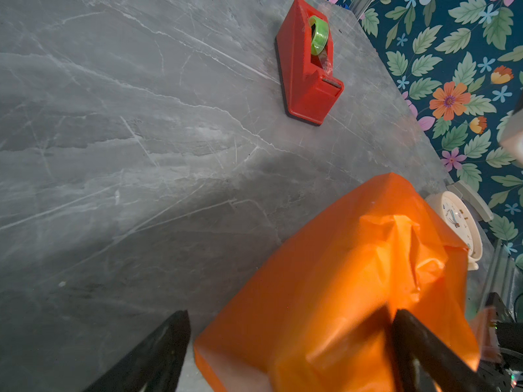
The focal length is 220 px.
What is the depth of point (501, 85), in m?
0.507
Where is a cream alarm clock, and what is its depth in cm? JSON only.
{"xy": [456, 220], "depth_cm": 40.8}
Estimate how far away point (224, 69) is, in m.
0.278
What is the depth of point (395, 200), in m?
0.125
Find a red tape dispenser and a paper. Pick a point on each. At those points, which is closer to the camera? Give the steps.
Red tape dispenser: at (308, 68), depth: about 28.8 cm
Paper: at (330, 271), depth: about 9.4 cm
Depths: 9.4 < 28.8
Closer to the camera: paper
